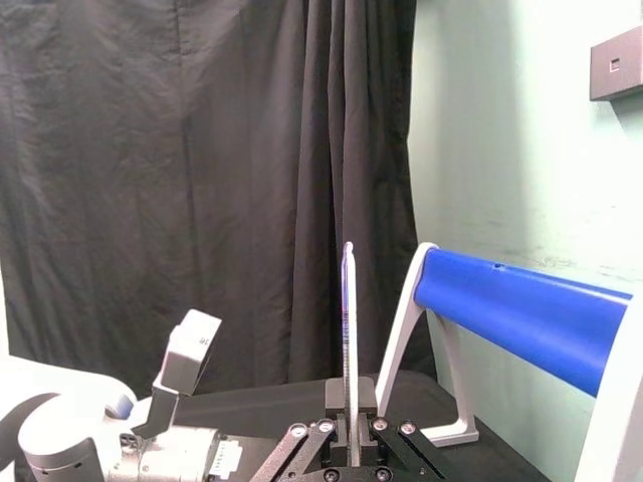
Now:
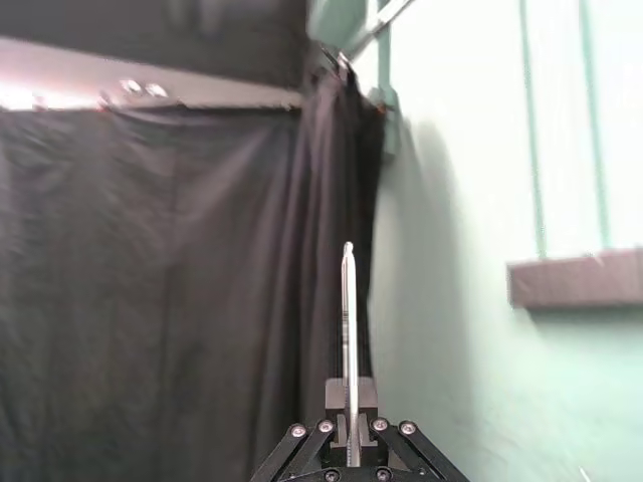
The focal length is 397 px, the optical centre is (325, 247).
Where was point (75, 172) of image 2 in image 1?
[63, 17]
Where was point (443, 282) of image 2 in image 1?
[496, 100]
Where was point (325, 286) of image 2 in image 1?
[355, 113]
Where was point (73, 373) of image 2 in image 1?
[109, 235]
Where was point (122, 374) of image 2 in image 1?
[155, 233]
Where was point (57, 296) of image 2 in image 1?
[77, 161]
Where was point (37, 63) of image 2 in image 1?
out of view
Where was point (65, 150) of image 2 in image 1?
out of view
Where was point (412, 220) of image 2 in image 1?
[457, 33]
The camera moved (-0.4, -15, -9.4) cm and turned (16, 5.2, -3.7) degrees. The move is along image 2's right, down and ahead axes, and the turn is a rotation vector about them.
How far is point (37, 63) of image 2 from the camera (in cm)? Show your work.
Same point in image 1: out of view, so can't triangulate
Depth ≈ 256.7 cm
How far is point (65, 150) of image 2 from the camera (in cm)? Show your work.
Same point in image 1: out of view, so can't triangulate
Depth ≈ 141.4 cm
